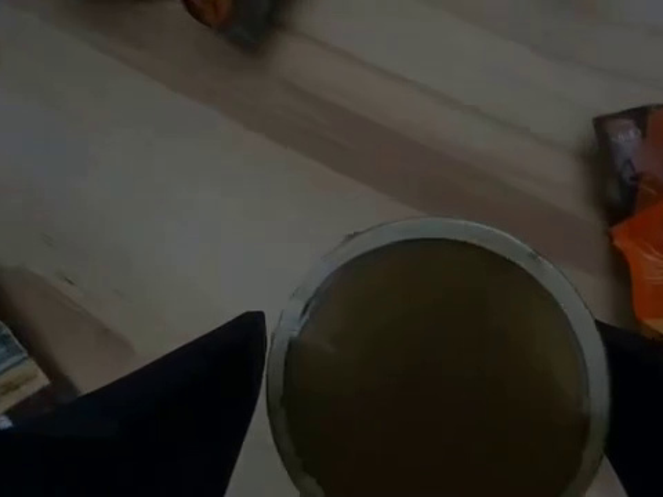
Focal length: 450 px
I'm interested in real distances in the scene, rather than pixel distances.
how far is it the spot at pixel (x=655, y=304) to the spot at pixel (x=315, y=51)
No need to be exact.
roughly 178 millimeters
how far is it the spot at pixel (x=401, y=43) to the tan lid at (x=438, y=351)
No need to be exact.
roughly 166 millimeters
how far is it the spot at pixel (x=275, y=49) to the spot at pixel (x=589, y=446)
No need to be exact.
roughly 203 millimeters
